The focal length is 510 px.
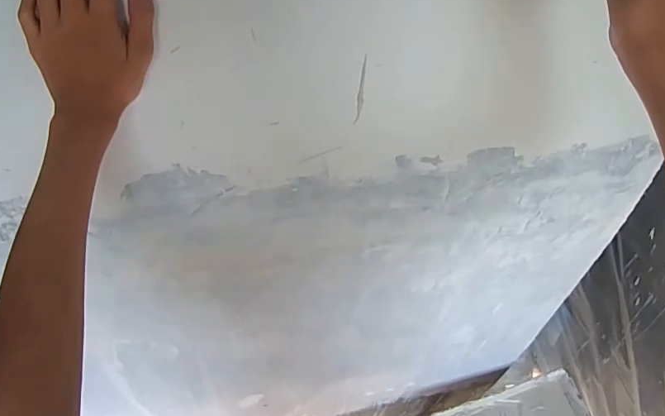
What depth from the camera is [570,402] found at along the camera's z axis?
1.02 m

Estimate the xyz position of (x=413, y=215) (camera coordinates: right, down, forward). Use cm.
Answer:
(9.5, 0.9, 58.7)

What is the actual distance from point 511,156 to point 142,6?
1.388 feet

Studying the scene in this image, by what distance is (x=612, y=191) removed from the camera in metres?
0.65

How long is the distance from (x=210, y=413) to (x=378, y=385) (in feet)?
1.14

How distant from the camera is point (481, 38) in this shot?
0.43m

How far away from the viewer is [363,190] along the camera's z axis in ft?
1.77

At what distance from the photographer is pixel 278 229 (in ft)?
1.82

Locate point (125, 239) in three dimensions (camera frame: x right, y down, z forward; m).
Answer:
(-0.219, 0.035, 0.506)

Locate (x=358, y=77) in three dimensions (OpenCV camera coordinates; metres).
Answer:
(0.022, -0.114, 0.434)

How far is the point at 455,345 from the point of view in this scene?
3.054 feet

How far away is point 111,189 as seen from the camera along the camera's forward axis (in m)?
0.46

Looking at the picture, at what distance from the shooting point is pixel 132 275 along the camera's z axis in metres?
0.55

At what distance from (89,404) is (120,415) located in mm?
85

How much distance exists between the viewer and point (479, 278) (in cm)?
74.3

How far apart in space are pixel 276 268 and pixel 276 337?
178mm
